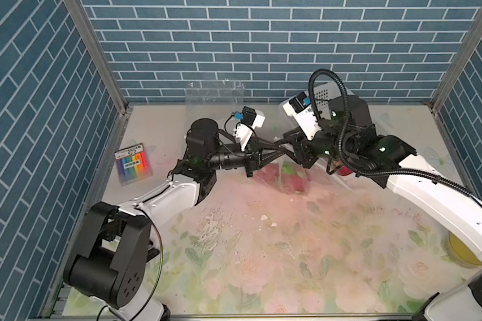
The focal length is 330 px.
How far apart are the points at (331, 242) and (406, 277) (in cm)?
20.6
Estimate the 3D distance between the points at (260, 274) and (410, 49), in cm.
84.3
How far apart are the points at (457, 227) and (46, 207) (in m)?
0.91
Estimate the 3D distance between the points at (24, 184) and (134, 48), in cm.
52.6
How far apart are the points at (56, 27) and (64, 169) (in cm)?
38.6
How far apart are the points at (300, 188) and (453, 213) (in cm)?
44.9
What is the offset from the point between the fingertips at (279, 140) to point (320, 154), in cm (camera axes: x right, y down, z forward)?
8.1, 2.6, -9.3
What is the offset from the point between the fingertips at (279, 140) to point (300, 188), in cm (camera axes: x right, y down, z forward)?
6.3, 12.9, 13.0
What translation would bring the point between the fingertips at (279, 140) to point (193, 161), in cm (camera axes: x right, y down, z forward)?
-18.3, 4.2, -6.2
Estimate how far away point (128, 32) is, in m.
1.03
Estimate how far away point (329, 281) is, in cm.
84.0
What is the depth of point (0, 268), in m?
0.69
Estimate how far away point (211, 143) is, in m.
0.69
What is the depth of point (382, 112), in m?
1.21
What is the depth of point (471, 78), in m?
1.08
